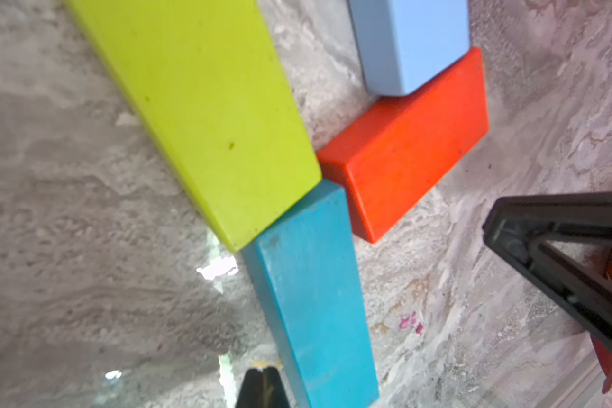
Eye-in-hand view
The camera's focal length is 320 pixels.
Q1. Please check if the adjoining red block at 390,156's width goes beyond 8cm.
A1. no

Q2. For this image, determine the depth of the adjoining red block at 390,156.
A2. 0.091m

